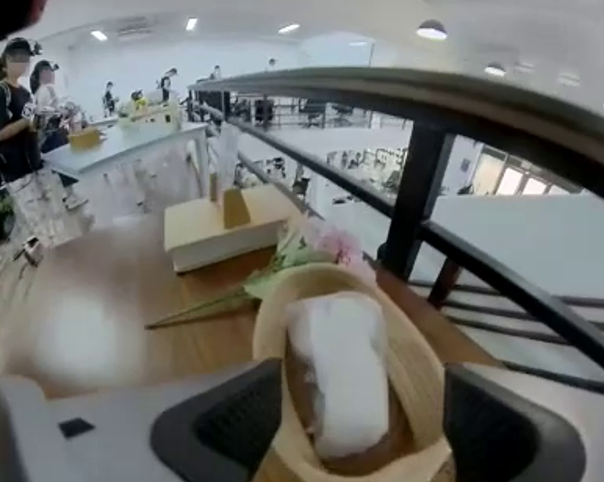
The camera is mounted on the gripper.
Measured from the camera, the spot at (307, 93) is 465 millimetres away.
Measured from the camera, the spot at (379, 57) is 4575 millimetres away.
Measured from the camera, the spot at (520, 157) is 176 millimetres away.
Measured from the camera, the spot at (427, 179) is 319 millimetres away.
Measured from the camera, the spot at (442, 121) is 244 millimetres away.
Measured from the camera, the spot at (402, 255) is 420 millimetres away.
